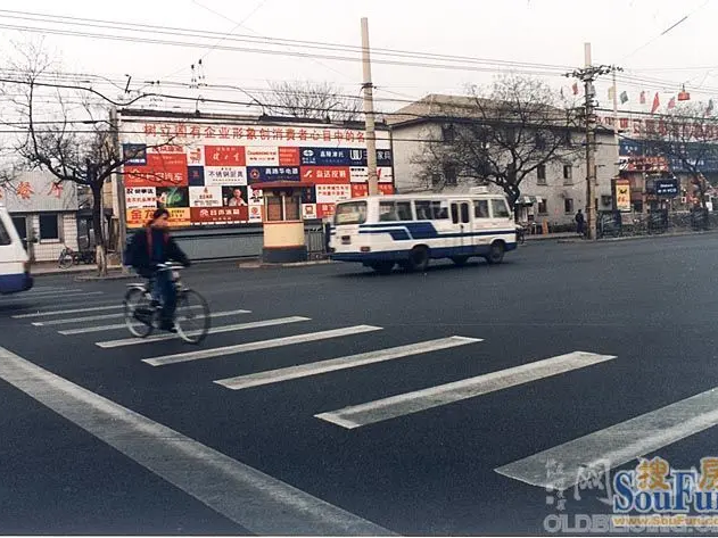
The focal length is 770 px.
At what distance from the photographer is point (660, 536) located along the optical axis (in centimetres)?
384

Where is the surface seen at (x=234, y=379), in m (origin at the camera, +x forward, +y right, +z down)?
(7.70, -1.25, 1.11)

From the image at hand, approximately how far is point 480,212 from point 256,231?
17919 millimetres

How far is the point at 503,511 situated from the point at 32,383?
5541 mm

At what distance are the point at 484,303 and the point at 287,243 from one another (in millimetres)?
17460

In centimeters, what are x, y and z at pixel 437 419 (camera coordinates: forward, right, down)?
(596, 61, 117)

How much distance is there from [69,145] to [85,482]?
92.5 feet

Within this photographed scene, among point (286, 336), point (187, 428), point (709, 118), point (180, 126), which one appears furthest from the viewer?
point (709, 118)

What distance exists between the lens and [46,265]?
3729cm

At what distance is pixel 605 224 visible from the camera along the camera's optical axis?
45.3m

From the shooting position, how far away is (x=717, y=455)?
4.85 metres

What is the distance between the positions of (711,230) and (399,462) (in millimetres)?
50901

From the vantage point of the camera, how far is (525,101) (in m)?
46.1

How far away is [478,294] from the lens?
15015 mm

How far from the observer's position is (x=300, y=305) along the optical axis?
558 inches

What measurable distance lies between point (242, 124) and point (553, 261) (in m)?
20.8

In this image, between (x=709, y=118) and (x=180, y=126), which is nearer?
(x=180, y=126)

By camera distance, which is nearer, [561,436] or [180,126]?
[561,436]

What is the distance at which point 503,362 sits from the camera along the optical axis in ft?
26.6

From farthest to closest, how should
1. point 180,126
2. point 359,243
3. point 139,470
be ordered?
point 180,126, point 359,243, point 139,470

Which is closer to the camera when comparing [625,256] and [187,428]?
[187,428]

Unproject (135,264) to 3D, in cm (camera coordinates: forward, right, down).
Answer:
(1018, -297, -6)

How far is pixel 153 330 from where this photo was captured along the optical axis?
1107cm
